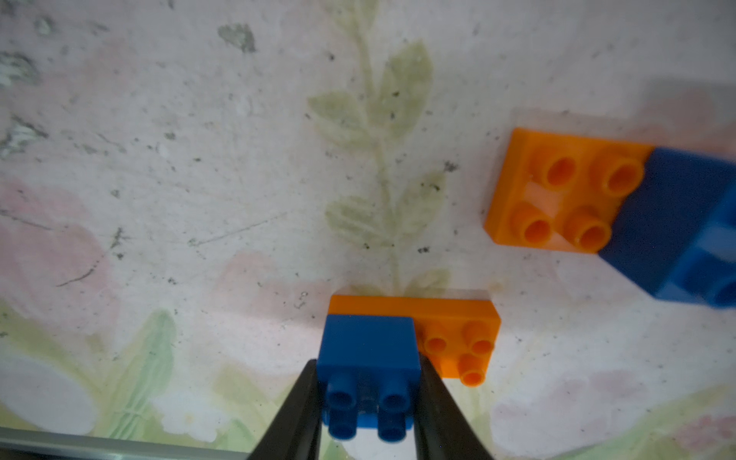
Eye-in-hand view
Q: Can you tell me the distance from the gripper's fingers to the small blue brick at column 663, row 245? Answer in inches. Just the number.
A: 3.6
Q: Horizontal alignment with the orange brick at column 568, row 179 requires moving which way, left or right?
A: right
